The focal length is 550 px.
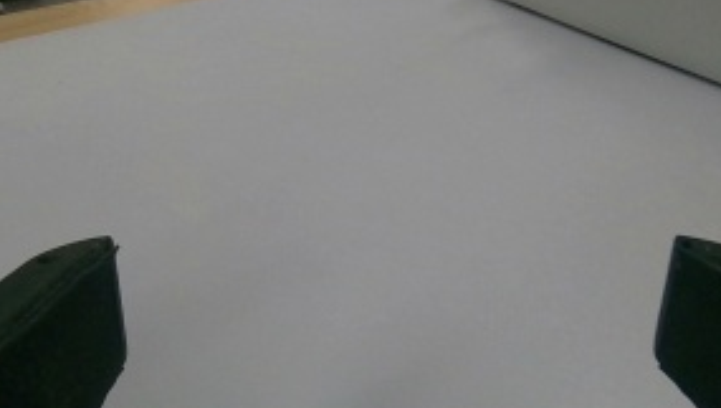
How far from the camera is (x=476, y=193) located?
0.258m

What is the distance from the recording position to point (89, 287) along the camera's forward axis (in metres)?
0.077

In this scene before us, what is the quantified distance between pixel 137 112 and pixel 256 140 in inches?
2.67

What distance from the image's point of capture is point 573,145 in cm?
29.8

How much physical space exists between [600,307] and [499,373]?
2.17 inches

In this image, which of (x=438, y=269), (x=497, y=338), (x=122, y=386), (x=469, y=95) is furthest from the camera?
(x=469, y=95)

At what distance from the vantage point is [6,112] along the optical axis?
273 mm

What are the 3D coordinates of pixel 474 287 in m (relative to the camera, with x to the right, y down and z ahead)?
(0.043, 0.032, 0.212)

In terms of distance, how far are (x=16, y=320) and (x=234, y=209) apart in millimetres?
172

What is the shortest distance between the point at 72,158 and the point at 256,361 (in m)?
0.143

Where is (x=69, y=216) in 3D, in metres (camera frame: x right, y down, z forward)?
(-0.120, 0.005, 0.221)

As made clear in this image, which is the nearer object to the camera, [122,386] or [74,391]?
[74,391]

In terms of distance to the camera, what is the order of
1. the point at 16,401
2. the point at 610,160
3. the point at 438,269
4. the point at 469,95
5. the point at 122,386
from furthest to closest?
the point at 469,95, the point at 610,160, the point at 438,269, the point at 122,386, the point at 16,401

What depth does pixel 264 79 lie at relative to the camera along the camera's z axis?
0.323m

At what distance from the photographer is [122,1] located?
443 mm

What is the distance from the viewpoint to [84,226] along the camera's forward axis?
217mm

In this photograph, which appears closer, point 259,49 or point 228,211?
point 228,211

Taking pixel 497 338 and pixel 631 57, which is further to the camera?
pixel 631 57

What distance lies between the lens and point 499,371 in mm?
185

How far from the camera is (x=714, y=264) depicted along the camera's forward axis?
0.274ft

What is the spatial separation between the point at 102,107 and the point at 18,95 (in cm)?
4.8

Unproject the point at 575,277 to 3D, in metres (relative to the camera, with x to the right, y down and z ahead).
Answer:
(0.085, 0.029, 0.222)

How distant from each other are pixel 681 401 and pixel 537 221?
9.0 cm
